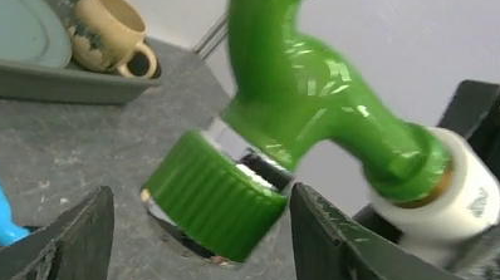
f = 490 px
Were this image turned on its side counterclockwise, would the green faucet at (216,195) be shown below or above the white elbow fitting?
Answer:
below
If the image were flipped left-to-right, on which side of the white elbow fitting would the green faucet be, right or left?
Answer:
right
